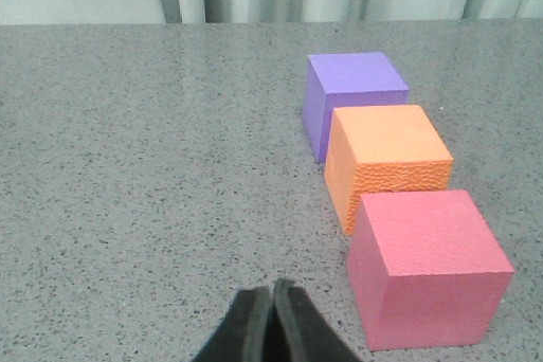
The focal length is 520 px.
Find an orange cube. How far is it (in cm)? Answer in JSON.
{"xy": [387, 148], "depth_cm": 31.2}
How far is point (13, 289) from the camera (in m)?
0.30
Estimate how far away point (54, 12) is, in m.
0.57
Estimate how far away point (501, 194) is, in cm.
37.6
